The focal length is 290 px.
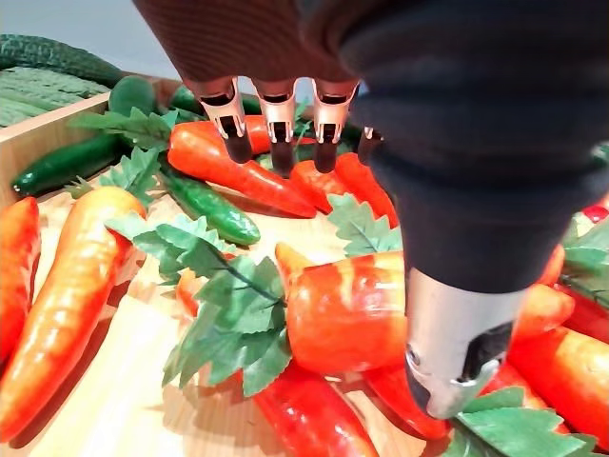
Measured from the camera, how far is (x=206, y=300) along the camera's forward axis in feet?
0.437

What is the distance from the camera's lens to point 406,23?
0.043 metres

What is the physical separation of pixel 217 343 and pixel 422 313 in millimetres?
97

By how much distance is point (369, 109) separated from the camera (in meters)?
0.055

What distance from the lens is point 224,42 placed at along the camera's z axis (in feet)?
0.234

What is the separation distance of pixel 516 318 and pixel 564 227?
2.2cm

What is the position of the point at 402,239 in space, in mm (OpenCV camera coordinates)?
(21, 1, 66)

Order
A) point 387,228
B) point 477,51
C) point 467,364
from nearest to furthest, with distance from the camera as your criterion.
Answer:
point 477,51 < point 467,364 < point 387,228

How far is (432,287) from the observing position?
6.2 cm

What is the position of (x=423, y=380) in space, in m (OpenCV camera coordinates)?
(0.028, 0.037, 0.073)

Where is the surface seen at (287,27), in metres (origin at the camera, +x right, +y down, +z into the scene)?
(-0.005, -0.047, 0.065)

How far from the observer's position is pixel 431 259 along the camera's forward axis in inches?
2.36

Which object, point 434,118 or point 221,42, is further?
point 221,42

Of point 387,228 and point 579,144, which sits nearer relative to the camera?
point 579,144

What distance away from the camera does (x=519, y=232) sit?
5.0 centimetres

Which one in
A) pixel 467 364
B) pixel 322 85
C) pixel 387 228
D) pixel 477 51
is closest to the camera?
pixel 477 51

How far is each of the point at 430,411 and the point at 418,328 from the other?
28 mm

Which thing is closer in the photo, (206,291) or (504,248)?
(504,248)

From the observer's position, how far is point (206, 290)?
0.444ft

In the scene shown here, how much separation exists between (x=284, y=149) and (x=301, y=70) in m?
0.080

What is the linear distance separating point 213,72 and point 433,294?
3.36 inches

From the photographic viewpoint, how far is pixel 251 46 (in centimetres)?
7.1
